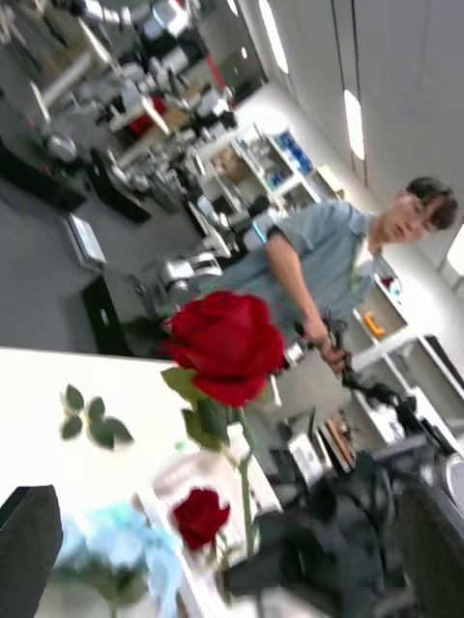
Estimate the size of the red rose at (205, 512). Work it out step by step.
Actual size ≈ 8.4 cm
Edges: (182, 536), (219, 499)
Size in the image = √((219 - 182)² + (536 - 499)²) = 52 px
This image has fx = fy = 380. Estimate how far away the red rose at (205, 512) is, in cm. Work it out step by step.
Distance from the camera = focal length × actual size / size in the image = 380 × 8.4 / 52 = 61.4 cm
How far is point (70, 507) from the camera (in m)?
0.481
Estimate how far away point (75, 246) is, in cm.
249.0
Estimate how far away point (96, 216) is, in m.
3.117
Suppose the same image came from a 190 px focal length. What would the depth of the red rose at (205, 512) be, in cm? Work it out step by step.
Distance from the camera = focal length × actual size / size in the image = 190 × 8.4 / 52 = 30.7 cm
